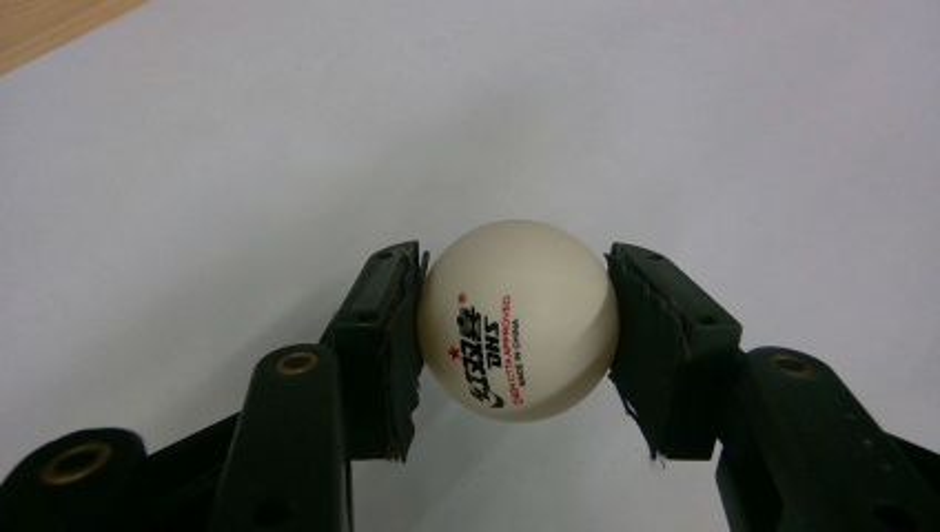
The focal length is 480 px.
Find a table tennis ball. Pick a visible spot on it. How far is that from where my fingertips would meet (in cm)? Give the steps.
Where the fingertips would meet: pixel (511, 298), depth ≈ 11.4 cm
Table tennis ball: pixel (517, 304), depth ≈ 7.5 cm
Forward = object depth - fingertip depth = 7.5 - 11.4 = -3.9 cm
Right of the fingertips ≈ -0.2 cm
Down from the fingertips ≈ -0.1 cm
Total distance = sqrt(forward^2 + right^2 + down^2) = sqrt((-3.9)^2 + (-0.2)^2 + (-0.1)^2) = 3.9 cm
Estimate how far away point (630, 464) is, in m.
0.149
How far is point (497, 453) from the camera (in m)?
0.147
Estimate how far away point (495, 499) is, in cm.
14.3
